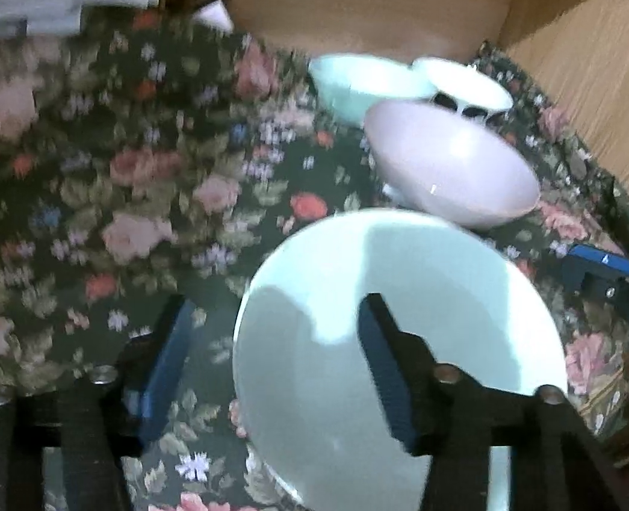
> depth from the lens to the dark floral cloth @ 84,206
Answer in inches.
Approximately 9.0 in.
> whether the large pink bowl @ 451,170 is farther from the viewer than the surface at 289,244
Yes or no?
Yes.
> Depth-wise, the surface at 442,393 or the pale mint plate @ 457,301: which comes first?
The surface at 442,393.
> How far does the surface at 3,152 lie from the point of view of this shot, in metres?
Approximately 0.211 m.
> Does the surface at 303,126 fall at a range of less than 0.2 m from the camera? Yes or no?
No.
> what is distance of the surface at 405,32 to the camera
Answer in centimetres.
Approximately 42.6 cm.
